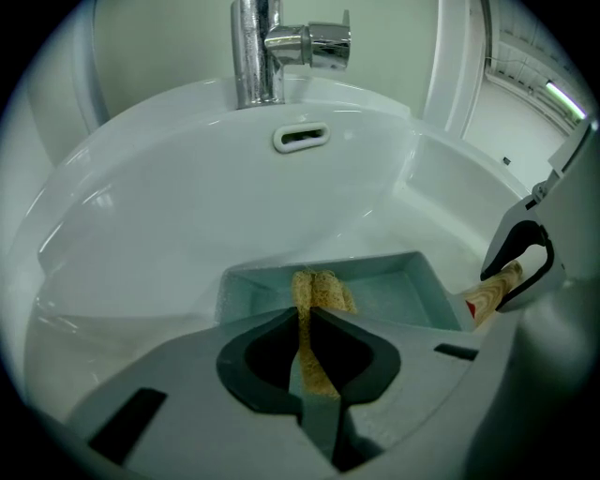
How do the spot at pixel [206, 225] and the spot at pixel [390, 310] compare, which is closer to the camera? the spot at pixel [206, 225]
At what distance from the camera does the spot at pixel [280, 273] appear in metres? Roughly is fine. 0.12 m
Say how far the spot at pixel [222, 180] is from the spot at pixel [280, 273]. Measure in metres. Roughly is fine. 0.08 m
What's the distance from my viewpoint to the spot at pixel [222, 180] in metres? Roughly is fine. 0.08 m
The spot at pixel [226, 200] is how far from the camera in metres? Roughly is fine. 0.09 m
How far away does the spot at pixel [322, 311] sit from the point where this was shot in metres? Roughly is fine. 0.10 m
